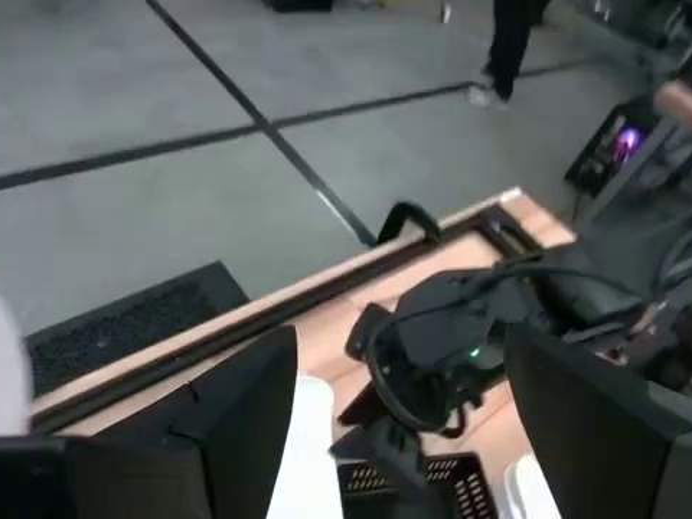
Q1. Does the surface at <547, 320> fall at a range of less than 0.2 m from the camera?
A1. no

Q2. Please compare the surface at <417, 466> and the surface at <577, 211> and say which is nearer to the camera. Reply in plain English.
A2. Checking the surface at <417, 466> against the surface at <577, 211>, the one with less depth is the surface at <417, 466>.

Q3. Need depth of the surface at <211, 179> from the camera. In m, please. Reply in plain English.
A3. Looking through the camera, the surface at <211, 179> is about 2.00 m away.

Q4. Who's farther from the camera here, the surface at <192, 391> or the surface at <391, 139>? Reply in plain English.
A4. From the camera's viewpoint, the farther of the surface at <192, 391> and the surface at <391, 139> is the surface at <391, 139>.

